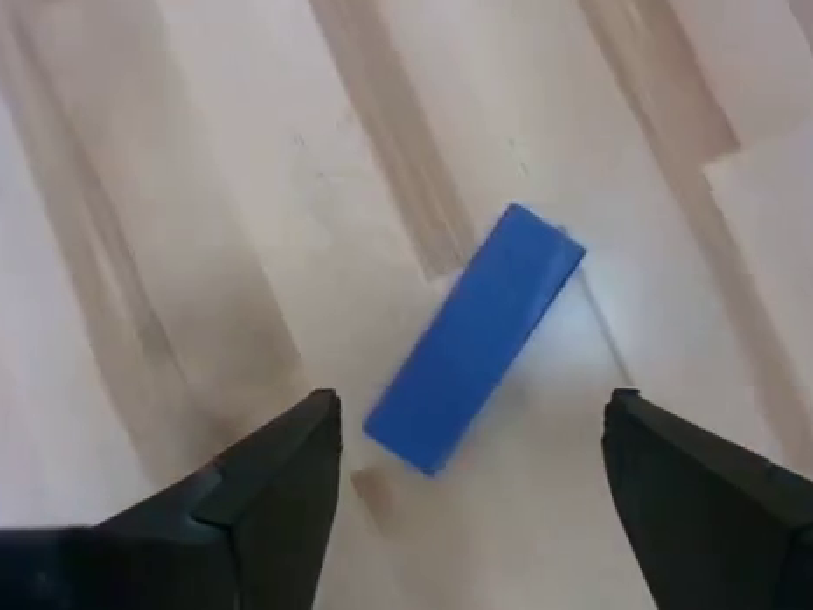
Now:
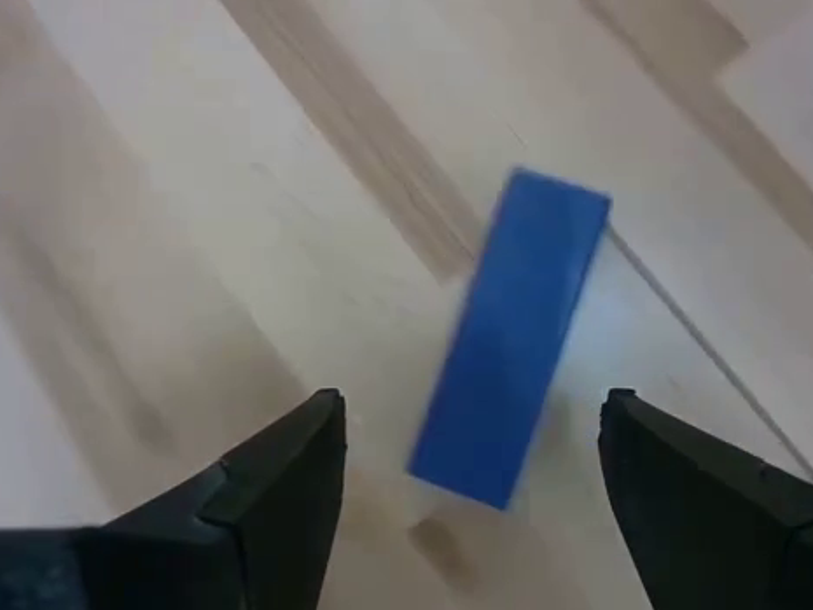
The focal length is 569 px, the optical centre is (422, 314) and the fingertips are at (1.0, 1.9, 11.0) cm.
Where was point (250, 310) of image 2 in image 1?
[260, 255]
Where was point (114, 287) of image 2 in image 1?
[148, 207]
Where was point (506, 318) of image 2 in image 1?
[473, 324]
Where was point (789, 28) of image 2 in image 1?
[777, 143]
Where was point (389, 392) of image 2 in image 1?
[362, 353]
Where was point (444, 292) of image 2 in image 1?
[429, 287]
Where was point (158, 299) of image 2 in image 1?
[182, 224]
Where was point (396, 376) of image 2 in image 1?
[371, 340]
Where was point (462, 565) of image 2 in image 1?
[391, 512]
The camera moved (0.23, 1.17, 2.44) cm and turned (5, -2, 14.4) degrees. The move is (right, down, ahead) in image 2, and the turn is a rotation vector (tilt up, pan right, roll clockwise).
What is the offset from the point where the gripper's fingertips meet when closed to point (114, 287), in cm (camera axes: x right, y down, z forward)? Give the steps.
In image 1: (148, 207)
Lens distortion: small
Corrected for the turn = (148, 207) rotated by (-5, 2, -14.4) degrees = (162, 326)
Parallax in x = 162 - 114 = 48 px
Pixels from centre = 162 - 422 = -260 px
Depth = (focal length * move right - pixels from centre * move ahead) / parallax = (569 * 0.23 - (-260) * 2.44) / 48 = (130.87 - (-634.4)) / 48 = 765.27 / 48 = 15.9 cm
Right of the camera = (x - centre x) * depth / focal length = (114 - 422) * 15.9 / 569 = -8.6 cm
Down from the camera = (y - centre y) * depth / focal length = (287 - 314) * 15.9 / 569 = -0.8 cm
From the fingertips = (right, down, depth) - fingertips = (-8.6, -0.8, 15.9) - (1.0, 1.9, 11.0) = (-9.6, -2.7, 4.9) cm
Would the fingertips close on that exact spot? no
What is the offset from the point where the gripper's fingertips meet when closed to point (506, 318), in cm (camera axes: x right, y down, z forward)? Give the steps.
In image 1: (473, 324)
Lens distortion: small
Corrected for the turn = (473, 324) rotated by (-5, 2, -14.4) degrees = (500, 358)
Parallax in y = 358 - 318 = 40 px
Pixels from centre = 358 - 314 = 44 px
Depth = (focal length * move down - pixels from centre * move ahead) / parallax = (569 * 1.17 - 44 * 2.44) / 40 = (665.73 - 107.36) / 40 = 558.37 / 40 = 14.0 cm
Right of the camera = (x - centre x) * depth / focal length = (506 - 422) * 14.0 / 569 = 2.1 cm
Down from the camera = (y - centre y) * depth / focal length = (318 - 314) * 14.0 / 569 = 0.1 cm
From the fingertips = (right, down, depth) - fingertips = (2.1, 0.1, 14.0) - (1.0, 1.9, 11.0) = (1.1, -1.8, 3.0) cm
Would the fingertips close on that exact spot? no
